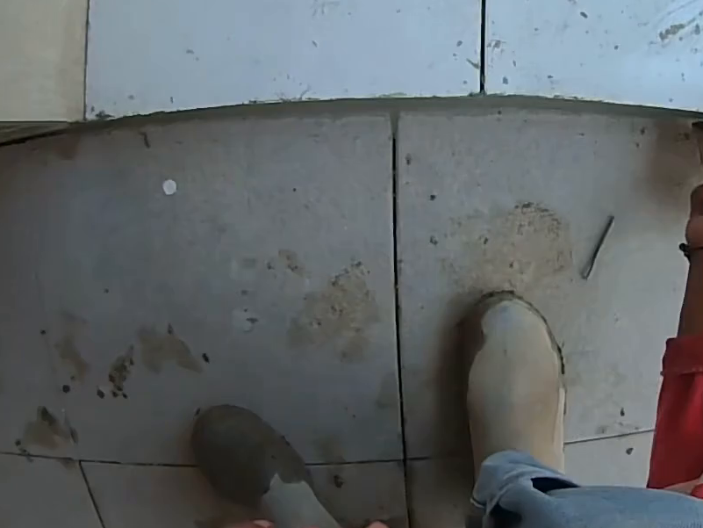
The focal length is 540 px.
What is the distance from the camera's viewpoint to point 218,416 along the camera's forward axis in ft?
1.73

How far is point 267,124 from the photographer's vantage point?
0.49m

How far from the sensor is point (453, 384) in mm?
536

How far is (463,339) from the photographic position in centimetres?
52.5

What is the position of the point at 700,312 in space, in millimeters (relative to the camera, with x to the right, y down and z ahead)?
(286, 39, 379)

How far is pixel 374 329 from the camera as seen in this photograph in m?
0.53

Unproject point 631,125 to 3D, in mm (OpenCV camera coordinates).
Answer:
(274, -144, 478)

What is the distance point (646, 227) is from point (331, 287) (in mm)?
328

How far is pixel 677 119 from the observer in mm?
473

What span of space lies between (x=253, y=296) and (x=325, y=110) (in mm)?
189

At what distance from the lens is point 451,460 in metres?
0.56

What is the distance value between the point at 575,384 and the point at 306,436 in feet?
0.97

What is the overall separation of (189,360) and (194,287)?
0.252 feet

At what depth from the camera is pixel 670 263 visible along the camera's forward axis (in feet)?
1.65

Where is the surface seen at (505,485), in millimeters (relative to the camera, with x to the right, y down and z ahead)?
(98, 149, 330)

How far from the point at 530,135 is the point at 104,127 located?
1.417 ft

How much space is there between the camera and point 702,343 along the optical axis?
0.36m
